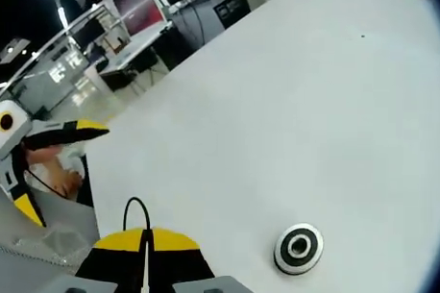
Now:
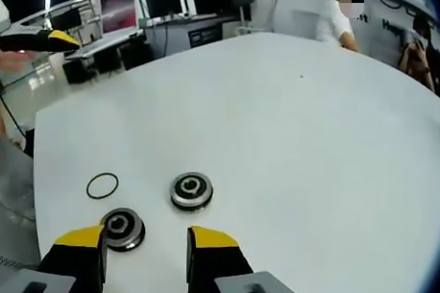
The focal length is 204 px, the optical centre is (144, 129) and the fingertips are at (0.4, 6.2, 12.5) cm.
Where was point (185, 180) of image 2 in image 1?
[293, 238]
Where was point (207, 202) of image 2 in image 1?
[316, 261]
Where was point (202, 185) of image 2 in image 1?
[313, 245]
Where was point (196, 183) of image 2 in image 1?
[306, 241]
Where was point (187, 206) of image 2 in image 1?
[295, 272]
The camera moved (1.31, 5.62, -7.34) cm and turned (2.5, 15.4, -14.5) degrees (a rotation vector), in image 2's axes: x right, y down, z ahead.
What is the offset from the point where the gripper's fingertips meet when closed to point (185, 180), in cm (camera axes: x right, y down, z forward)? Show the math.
Match in image 1: (293, 238)
Lens distortion: too large to triangulate
Depth by eye ≈ 19.5 cm
Right of the camera ≈ 4.1 cm
Down from the camera ≈ 5.1 cm
Offset = (right, down, depth) − fingertips = (4.1, 5.1, 19.5) − (0.4, 6.2, 12.5) = (3.7, -1.1, 7.0) cm
Between the fingers? no
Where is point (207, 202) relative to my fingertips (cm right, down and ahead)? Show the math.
Match in image 1: (316, 261)
Lens distortion: too large to triangulate
Depth by eye ≈ 17.9 cm
Right of the camera ≈ 6.1 cm
Down from the camera ≈ 7.0 cm
Offset = (right, down, depth) − fingertips = (6.1, 7.0, 17.9) − (0.4, 6.2, 12.5) = (5.7, 0.8, 5.4) cm
Between the fingers? no
